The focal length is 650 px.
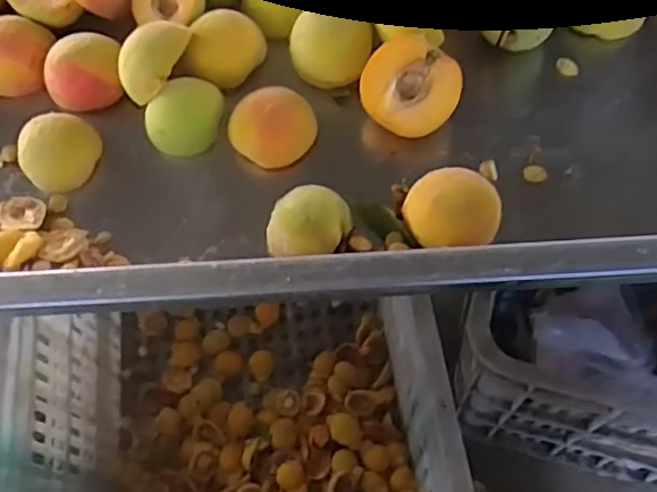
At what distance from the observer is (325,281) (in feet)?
1.15

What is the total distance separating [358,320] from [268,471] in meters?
0.20

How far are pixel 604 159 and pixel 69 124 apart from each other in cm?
35.0

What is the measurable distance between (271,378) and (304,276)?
441mm

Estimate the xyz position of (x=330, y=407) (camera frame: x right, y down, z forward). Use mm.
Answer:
(3, 181, 732)

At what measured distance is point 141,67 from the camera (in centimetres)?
42.4

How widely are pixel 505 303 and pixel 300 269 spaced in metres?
0.43

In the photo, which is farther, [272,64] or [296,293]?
[272,64]

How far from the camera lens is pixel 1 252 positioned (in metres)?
0.39

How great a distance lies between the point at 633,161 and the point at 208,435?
1.739ft

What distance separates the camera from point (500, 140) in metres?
0.43

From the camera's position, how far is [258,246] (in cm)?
41.4

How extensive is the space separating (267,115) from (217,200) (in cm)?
6.4

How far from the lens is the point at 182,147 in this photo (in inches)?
17.48

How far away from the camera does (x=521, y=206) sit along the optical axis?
1.349ft

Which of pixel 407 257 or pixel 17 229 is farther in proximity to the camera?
pixel 17 229

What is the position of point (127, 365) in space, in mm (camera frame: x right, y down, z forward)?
(-245, 146, 800)

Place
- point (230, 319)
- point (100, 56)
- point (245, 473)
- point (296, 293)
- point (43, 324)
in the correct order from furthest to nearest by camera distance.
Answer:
point (230, 319) > point (245, 473) > point (43, 324) > point (100, 56) > point (296, 293)

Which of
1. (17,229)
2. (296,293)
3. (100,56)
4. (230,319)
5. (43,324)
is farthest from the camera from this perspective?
(230,319)

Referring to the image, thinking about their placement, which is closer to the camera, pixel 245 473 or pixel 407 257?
pixel 407 257

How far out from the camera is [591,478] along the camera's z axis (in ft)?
2.44

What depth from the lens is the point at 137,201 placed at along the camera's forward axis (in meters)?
0.44

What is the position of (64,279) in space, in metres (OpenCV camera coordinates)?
(-0.143, 0.018, 0.354)
